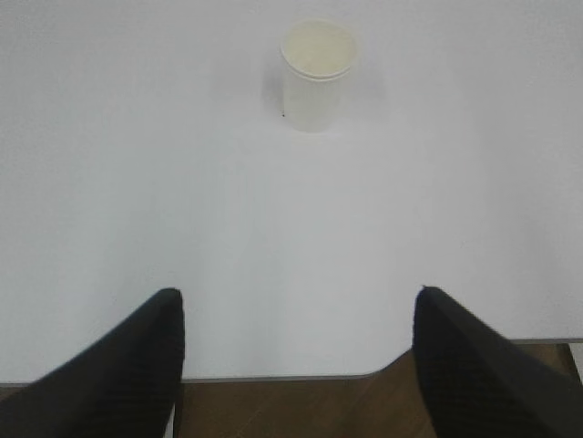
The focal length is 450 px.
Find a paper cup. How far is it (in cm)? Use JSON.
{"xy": [319, 49], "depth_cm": 42.4}
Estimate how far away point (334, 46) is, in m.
0.419
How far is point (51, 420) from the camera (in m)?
0.066
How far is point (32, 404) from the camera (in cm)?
7.0
